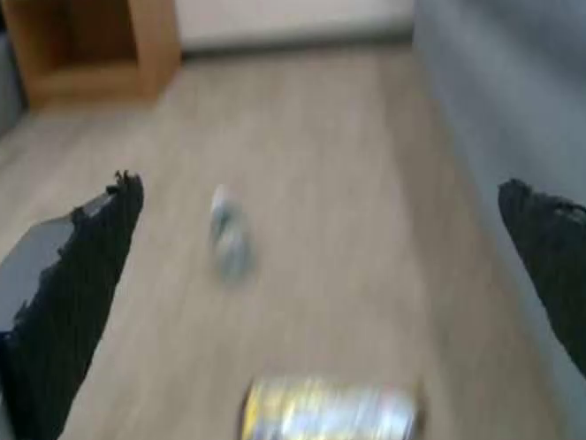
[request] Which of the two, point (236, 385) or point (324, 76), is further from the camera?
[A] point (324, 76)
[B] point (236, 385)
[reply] [A]
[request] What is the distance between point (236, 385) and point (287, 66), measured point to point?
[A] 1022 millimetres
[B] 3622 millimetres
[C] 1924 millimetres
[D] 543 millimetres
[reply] [A]
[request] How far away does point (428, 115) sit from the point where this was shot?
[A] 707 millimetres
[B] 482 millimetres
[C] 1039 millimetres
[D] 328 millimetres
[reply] [C]
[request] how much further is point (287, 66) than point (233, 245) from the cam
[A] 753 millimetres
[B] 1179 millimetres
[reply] [A]
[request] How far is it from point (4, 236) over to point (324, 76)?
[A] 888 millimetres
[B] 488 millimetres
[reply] [A]
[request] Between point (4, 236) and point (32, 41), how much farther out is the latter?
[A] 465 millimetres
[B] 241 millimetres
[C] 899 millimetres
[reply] [A]
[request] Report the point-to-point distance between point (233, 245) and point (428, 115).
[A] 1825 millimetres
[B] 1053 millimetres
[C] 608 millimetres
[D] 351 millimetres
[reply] [C]
